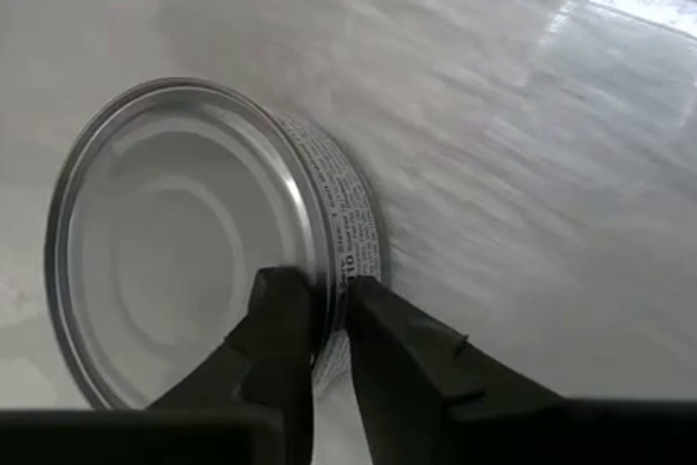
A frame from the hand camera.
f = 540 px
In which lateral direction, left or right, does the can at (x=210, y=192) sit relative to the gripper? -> left
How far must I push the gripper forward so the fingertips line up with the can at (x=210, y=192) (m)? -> 0.010
